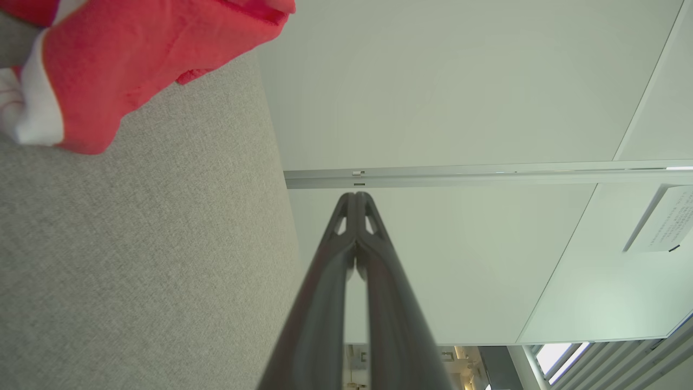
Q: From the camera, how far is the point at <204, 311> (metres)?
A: The point at <204, 311> sits about 0.224 metres away.
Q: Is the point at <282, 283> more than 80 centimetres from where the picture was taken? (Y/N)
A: N.
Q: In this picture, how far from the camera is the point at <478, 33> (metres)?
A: Maybe 0.599 metres.
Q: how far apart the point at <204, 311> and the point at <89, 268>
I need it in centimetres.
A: That's roughly 11.1 centimetres.
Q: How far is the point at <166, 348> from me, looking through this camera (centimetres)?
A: The depth is 18.3 centimetres.
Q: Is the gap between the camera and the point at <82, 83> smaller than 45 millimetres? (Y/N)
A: N.
